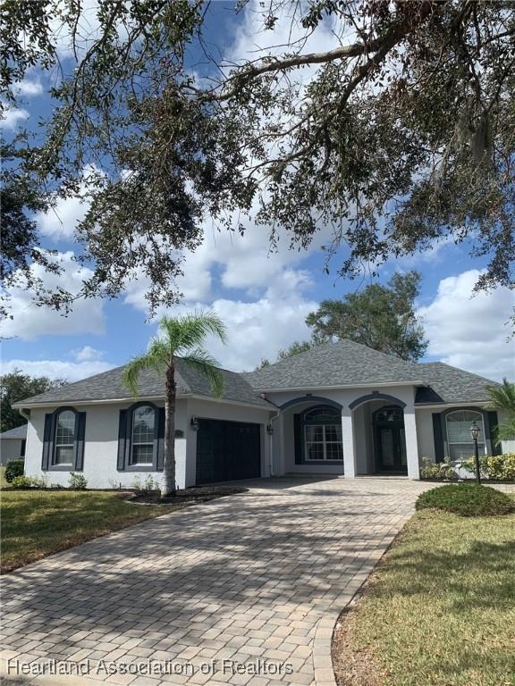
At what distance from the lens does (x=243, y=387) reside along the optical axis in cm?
2178

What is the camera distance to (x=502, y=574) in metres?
6.07

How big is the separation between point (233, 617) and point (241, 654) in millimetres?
857

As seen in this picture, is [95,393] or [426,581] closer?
[426,581]

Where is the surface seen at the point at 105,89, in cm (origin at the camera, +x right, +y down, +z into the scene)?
(-203, -337, 684)

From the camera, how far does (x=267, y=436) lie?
2122 centimetres

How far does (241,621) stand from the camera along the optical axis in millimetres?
5168

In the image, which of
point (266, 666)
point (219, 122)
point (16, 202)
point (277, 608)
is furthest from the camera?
point (16, 202)

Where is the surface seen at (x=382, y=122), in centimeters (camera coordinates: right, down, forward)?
(191, -338, 790)

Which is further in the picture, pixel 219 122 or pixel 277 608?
pixel 219 122

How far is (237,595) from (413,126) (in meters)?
6.92

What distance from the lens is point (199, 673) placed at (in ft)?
13.5

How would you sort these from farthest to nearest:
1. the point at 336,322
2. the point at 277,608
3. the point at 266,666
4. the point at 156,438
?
the point at 336,322
the point at 156,438
the point at 277,608
the point at 266,666

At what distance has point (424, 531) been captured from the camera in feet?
28.6

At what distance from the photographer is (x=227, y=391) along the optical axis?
62.9 feet

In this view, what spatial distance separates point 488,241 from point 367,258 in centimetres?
364

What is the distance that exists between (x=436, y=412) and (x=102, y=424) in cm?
1237

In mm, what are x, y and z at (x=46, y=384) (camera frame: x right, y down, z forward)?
(-22673, 4477, 55438)

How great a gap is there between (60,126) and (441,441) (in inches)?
668

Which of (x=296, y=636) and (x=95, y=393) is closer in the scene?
(x=296, y=636)

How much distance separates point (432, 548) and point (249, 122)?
277 inches

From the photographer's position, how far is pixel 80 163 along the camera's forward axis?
7426 millimetres

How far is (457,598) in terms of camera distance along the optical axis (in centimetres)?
530
